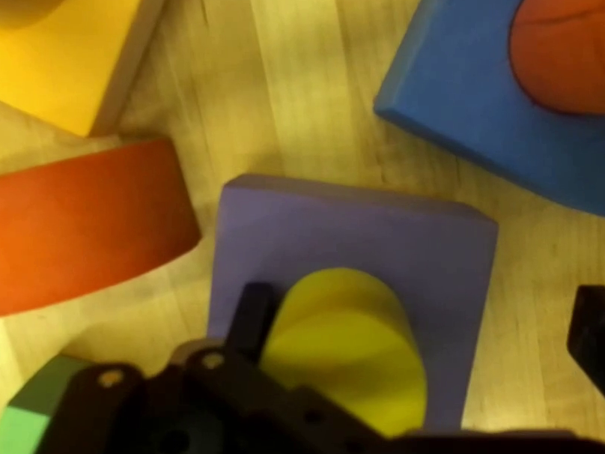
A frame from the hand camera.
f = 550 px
checking depth order, the short yellow cylinder at pixel (347, 356) or the purple block at pixel (358, 228) nearer the camera?
The short yellow cylinder
checking depth order, the red curved block at pixel (58, 233) or the point at (140, 124) nearer the camera?
The red curved block at pixel (58, 233)
checking depth order, the point at (204, 365) or the point at (164, 215) nearer the camera?
The point at (204, 365)
checking depth order, the point at (482, 396) or the point at (324, 333) nearer the camera?
The point at (324, 333)
checking depth order, the point at (344, 43) or the point at (257, 272) nearer the camera?
The point at (257, 272)
Estimate how far the point at (164, 215) lies from the short yellow cylinder at pixel (347, 356) in the physical scene.
0.078 meters
